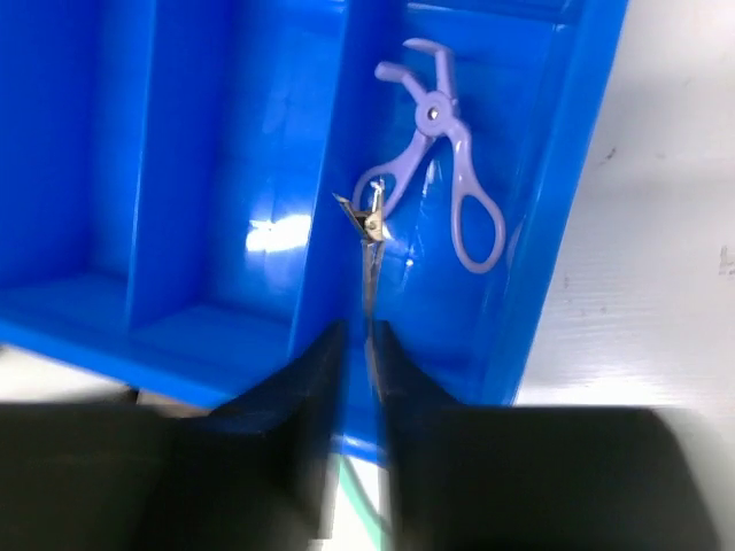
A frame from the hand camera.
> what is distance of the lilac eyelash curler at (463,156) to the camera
18.9 centimeters
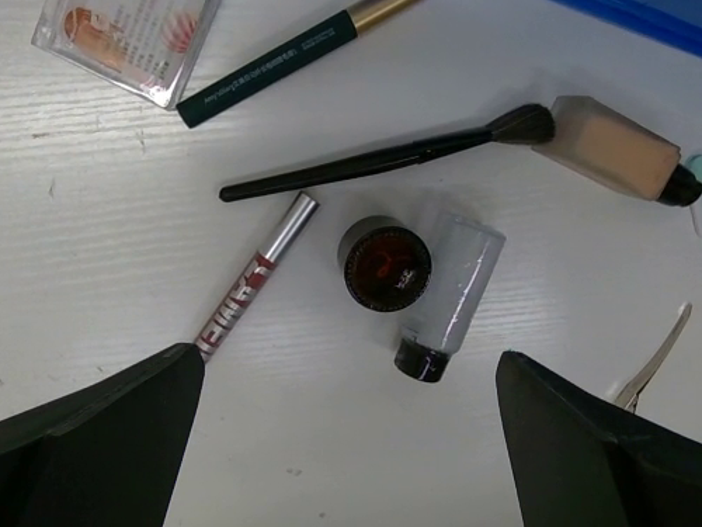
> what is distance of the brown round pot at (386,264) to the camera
28.0 centimeters
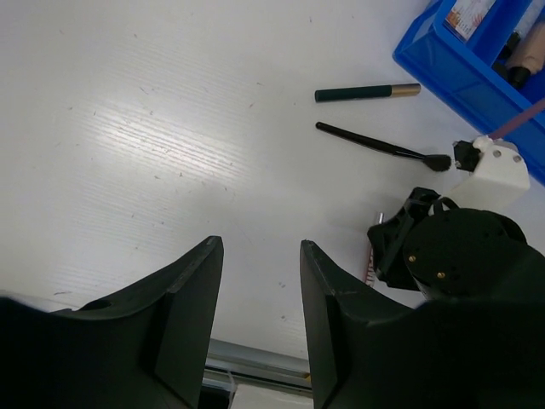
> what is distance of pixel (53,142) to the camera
34.3 centimeters
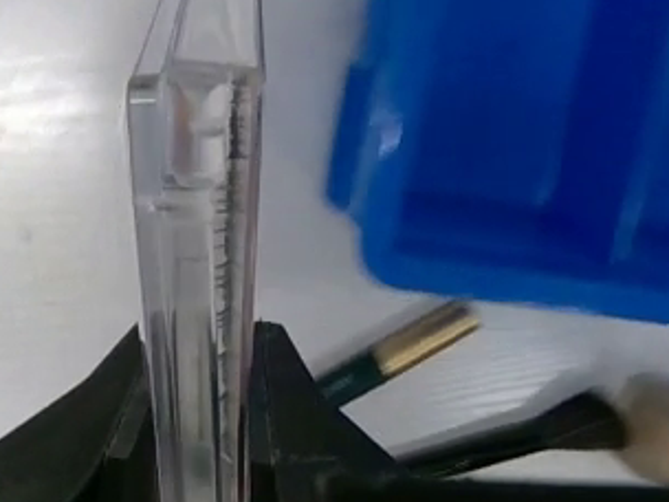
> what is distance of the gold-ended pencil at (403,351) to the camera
33.4 centimeters
